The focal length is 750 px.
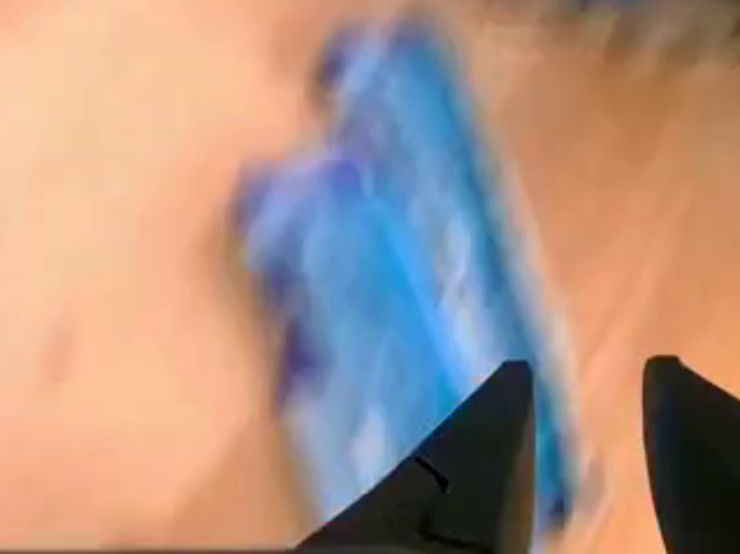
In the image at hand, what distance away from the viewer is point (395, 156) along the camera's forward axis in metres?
0.180

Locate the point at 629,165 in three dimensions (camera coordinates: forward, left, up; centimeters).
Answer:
(23.4, -8.4, 3.6)

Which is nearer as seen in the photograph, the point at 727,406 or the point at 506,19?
the point at 727,406

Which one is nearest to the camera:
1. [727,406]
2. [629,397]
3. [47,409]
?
[727,406]

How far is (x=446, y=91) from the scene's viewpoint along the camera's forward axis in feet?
0.618

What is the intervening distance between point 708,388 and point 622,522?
0.131 m

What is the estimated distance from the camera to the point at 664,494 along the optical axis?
3.55 inches

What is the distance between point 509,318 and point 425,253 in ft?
0.087

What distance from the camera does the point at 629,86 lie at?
9.51 inches

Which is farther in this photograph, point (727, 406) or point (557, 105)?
point (557, 105)

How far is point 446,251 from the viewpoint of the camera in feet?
0.585

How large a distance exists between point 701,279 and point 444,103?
0.111 metres

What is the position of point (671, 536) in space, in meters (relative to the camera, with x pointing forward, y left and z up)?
(0.088, -0.037, -0.032)

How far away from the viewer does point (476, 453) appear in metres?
0.075

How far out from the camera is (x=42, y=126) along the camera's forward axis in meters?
0.173

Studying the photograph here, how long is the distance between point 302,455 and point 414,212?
0.199 ft

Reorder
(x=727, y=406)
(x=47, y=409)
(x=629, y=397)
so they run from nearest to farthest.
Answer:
(x=727, y=406)
(x=47, y=409)
(x=629, y=397)

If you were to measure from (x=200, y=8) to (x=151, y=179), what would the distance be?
0.153ft

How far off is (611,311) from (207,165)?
12.0 cm

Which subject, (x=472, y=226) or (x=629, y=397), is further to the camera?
(x=629, y=397)

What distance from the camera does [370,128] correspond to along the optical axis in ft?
0.593

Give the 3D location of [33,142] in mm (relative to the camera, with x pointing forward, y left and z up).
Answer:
(172, 69, 28)

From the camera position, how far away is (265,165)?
18.9cm
